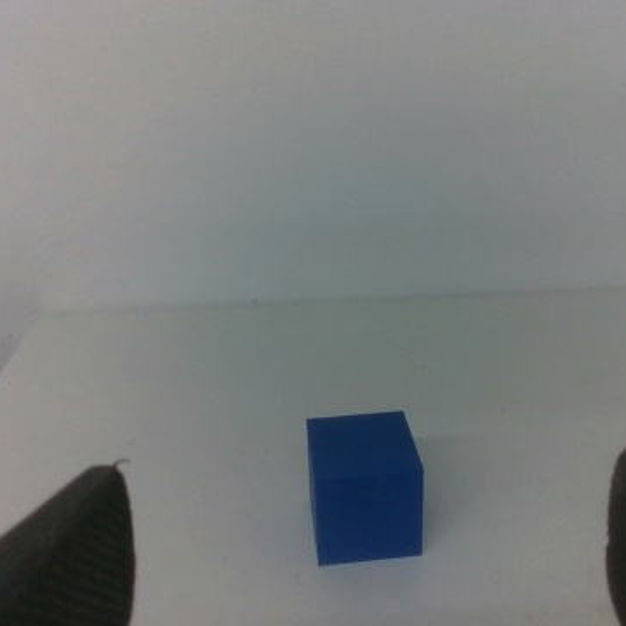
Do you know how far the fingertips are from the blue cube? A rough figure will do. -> The fingertips are 24 centimeters from the blue cube.
